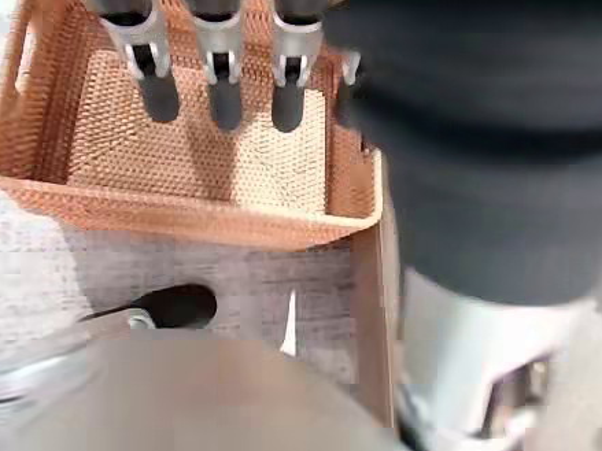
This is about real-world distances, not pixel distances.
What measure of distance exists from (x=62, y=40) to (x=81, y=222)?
223 millimetres

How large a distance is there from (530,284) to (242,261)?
0.599m

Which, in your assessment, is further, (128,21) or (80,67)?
(80,67)

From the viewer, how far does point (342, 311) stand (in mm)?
664

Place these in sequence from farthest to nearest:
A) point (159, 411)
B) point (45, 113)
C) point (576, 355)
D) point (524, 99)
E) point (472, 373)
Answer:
point (45, 113), point (576, 355), point (159, 411), point (472, 373), point (524, 99)

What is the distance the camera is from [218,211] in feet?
1.408

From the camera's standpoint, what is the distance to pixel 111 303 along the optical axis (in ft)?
1.916

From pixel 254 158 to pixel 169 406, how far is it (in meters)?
0.478

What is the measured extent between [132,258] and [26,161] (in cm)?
19.5

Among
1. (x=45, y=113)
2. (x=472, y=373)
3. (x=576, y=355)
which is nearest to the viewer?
(x=472, y=373)

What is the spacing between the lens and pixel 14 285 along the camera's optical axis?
56.0 centimetres

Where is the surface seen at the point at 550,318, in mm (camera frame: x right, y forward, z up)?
(37, 67, -14)

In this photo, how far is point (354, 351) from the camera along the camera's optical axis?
65.1 cm

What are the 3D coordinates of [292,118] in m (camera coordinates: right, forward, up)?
(-0.005, 0.204, 0.050)

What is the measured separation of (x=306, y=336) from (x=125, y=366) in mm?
533

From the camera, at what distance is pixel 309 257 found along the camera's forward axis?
2.216 feet

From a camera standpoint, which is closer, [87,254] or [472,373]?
[472,373]

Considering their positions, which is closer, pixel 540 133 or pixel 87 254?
pixel 540 133

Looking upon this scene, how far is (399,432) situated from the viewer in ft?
0.393

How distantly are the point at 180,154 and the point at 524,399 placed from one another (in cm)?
52.2

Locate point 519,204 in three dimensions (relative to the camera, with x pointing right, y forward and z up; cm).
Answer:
(2.5, 5.3, 0.2)

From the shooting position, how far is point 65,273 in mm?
580

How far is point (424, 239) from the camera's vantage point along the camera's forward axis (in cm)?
6.6
